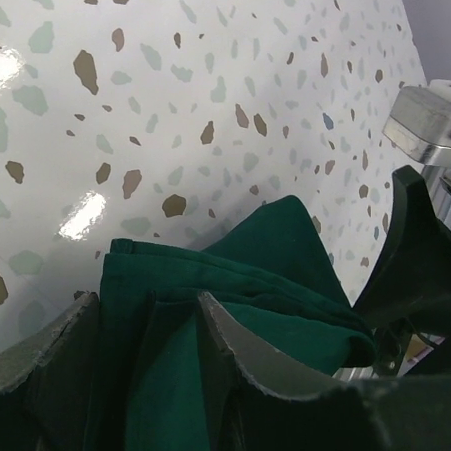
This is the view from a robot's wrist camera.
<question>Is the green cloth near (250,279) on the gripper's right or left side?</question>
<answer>right</answer>
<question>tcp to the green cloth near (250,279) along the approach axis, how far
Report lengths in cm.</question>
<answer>3.4 centimeters</answer>
